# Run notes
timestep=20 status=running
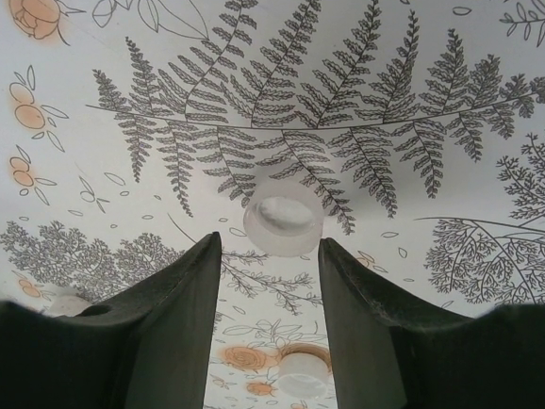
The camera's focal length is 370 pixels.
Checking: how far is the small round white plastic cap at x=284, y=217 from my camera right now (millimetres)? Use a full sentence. The distance from the camera to the small round white plastic cap at x=284, y=217 comes out to 163 millimeters.
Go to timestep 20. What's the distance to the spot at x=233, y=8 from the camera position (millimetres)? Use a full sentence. The camera sees the spot at x=233, y=8 at a depth of 114 millimeters.
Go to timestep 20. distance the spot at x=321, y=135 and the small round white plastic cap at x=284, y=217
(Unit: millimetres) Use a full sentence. The actual distance between the spot at x=321, y=135 and the small round white plastic cap at x=284, y=217 is close to 44 millimeters.
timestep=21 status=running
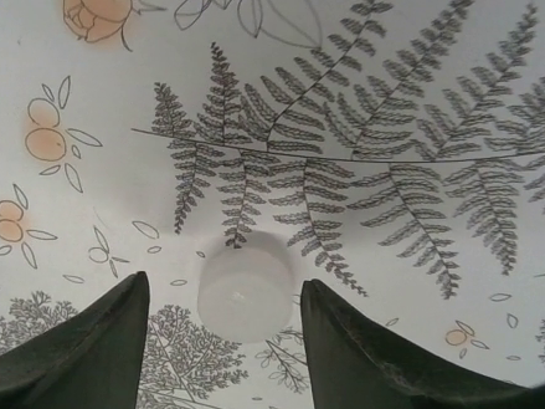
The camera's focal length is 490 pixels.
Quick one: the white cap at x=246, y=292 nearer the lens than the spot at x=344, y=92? No
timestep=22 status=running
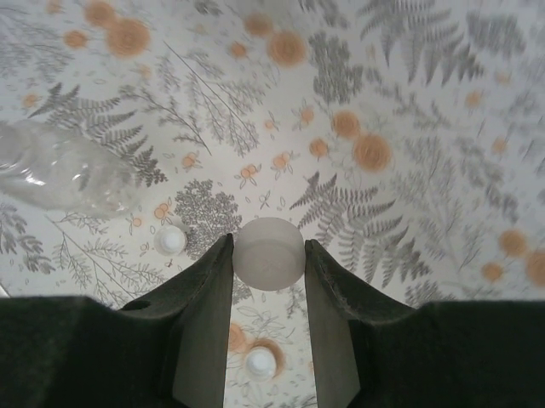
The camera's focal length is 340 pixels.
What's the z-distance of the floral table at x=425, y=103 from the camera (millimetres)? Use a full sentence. The distance from the camera to the floral table at x=425, y=103 comes out to 364 millimeters.
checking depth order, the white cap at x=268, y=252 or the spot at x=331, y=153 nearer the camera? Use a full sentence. Of the white cap at x=268, y=252 and the spot at x=331, y=153, the lower depth value goes to the white cap at x=268, y=252.
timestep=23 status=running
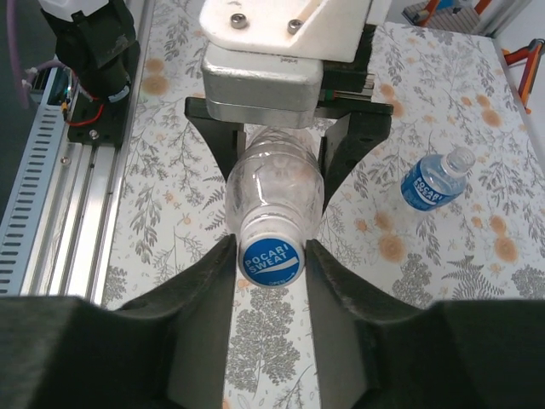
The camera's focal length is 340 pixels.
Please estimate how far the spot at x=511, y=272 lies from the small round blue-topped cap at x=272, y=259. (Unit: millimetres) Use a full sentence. Taking depth into account, the spot at x=511, y=272 and the small round blue-topped cap at x=272, y=259 are 517 millimeters apart.
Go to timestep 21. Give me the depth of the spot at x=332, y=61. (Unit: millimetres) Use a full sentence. Along the camera's viewing axis, the spot at x=332, y=61 is 136 millimeters out.
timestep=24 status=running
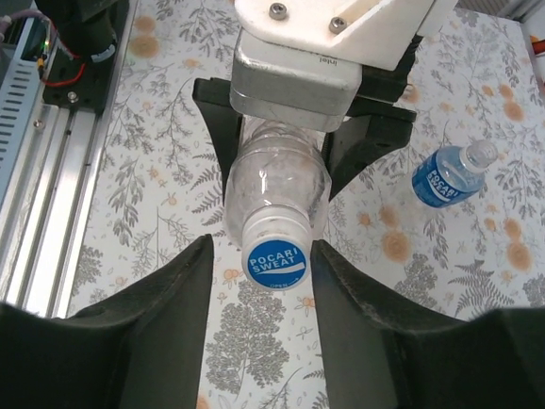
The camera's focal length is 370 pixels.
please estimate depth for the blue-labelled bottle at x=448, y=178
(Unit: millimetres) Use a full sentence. From the viewpoint of this photo, the blue-labelled bottle at x=448, y=178 is 397 millimeters away.
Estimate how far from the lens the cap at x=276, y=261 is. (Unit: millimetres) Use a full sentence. The camera is separated from the cap at x=276, y=261 by 153 millimeters.
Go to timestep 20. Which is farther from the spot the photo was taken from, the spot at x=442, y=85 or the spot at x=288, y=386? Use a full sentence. Checking the spot at x=442, y=85 against the spot at x=288, y=386, the farther from the camera turns out to be the spot at x=288, y=386.
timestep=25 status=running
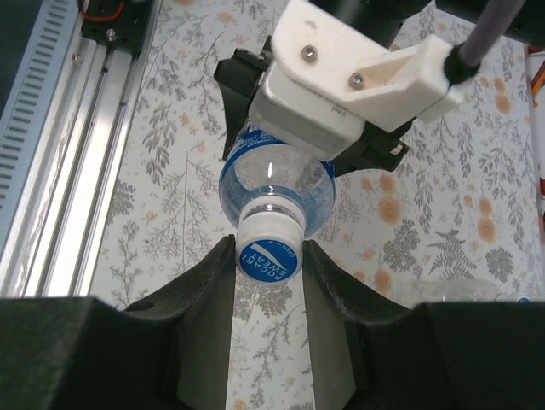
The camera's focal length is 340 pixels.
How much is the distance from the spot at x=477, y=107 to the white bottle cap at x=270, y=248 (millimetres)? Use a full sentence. Measured in 3D, the distance from the spot at x=477, y=107 to the white bottle cap at x=270, y=248 is 649 millimeters.
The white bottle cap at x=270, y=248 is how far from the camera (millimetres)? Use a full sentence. The white bottle cap at x=270, y=248 appears at a camera distance of 132 millimeters.
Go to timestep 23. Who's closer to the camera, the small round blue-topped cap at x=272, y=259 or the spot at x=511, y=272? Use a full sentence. From the camera's viewpoint, the closer of the small round blue-topped cap at x=272, y=259 and the spot at x=511, y=272 is the small round blue-topped cap at x=272, y=259.
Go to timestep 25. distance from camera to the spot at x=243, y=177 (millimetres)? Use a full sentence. Seen from the camera, the spot at x=243, y=177 lies at a depth of 168 millimeters.
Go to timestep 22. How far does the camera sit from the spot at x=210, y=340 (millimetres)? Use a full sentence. The estimated depth of the spot at x=210, y=340 from the camera is 90 millimeters.
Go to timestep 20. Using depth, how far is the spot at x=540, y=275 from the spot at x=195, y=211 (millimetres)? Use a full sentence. The distance of the spot at x=540, y=275 from the spot at x=195, y=211 is about 154 millimeters.
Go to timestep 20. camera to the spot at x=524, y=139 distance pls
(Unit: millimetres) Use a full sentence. The spot at x=524, y=139 lies at roughly 125 millimeters from the camera.
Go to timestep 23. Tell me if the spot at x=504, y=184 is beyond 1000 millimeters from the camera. No
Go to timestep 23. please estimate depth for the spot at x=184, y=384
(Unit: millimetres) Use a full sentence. The range from the camera to the spot at x=184, y=384 is 69 millimeters.
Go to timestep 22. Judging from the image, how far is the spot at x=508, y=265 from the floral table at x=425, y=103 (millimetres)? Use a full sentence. distance from the spot at x=508, y=265 to the floral table at x=425, y=103 is roughly 193 millimeters
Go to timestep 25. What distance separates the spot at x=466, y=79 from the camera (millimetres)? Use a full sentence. The estimated depth of the spot at x=466, y=79 from the camera is 101 millimeters.
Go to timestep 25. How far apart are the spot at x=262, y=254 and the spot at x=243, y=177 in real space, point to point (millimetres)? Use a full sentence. As the crow flies, the spot at x=262, y=254 to the spot at x=243, y=177 is 51 millimeters.
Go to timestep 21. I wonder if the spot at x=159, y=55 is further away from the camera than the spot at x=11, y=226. No
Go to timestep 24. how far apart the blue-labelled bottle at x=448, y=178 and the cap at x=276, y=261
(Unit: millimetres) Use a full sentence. Measured point to point, the blue-labelled bottle at x=448, y=178 and the cap at x=276, y=261 are 311 millimeters apart.
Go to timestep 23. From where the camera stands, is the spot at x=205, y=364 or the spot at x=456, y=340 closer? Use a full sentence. For the spot at x=205, y=364 versus the spot at x=456, y=340, closer to the camera is the spot at x=456, y=340.
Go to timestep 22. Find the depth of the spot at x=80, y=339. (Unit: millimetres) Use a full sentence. The camera sees the spot at x=80, y=339 at a depth of 36 millimeters.
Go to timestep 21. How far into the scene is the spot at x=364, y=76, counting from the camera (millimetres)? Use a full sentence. Measured from the camera, the spot at x=364, y=76 is 138 millimeters away.
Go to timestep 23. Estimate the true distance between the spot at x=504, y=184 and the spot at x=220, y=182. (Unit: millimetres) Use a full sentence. The actual distance between the spot at x=504, y=184 and the spot at x=220, y=182 is close to 483 millimeters.
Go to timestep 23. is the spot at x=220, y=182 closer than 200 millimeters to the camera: No
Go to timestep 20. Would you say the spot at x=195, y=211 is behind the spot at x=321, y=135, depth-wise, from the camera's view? Yes
